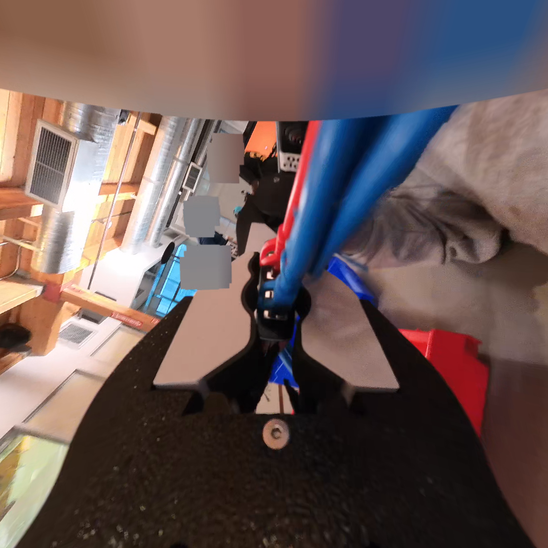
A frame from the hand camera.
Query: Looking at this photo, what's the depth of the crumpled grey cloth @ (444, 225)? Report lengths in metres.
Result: around 0.31m
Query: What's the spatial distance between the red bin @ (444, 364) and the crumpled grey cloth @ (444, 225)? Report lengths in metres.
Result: around 0.18m
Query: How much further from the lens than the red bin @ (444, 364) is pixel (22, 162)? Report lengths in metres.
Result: around 2.31m
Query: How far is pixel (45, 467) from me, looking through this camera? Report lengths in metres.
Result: around 2.76m
